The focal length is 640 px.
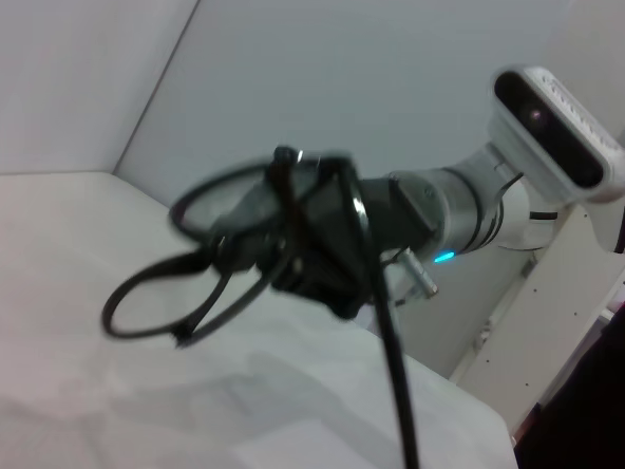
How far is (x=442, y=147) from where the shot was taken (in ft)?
2.480

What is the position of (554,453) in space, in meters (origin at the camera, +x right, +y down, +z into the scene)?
(0.368, 0.334, 0.986)

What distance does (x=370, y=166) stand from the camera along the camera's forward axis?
2.545 feet

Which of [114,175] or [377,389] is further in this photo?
[114,175]

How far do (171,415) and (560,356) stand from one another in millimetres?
1570

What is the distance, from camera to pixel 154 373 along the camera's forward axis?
1.493 ft

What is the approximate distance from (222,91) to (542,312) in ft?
4.168

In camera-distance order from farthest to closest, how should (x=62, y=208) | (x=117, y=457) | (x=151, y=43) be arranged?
(x=151, y=43) > (x=62, y=208) > (x=117, y=457)

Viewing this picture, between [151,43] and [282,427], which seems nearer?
[282,427]

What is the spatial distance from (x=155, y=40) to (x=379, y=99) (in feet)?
0.880

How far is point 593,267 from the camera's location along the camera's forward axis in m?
1.722

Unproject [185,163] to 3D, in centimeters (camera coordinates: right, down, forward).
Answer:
(-16.2, -9.1, 82.1)

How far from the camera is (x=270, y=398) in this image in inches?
20.08

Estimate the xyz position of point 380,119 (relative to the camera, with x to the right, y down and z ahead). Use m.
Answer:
(0.081, -0.136, 0.764)

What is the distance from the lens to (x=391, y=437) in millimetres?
562

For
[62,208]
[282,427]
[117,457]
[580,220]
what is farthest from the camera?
[580,220]

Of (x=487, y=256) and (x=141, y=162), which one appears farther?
(x=487, y=256)

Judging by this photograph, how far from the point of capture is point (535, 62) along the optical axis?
0.727m

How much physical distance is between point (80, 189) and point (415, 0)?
1.417 ft

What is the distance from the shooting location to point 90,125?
28.41 inches

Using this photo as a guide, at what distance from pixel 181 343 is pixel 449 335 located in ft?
4.698

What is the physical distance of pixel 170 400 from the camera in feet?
1.422

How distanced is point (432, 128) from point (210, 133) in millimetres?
274
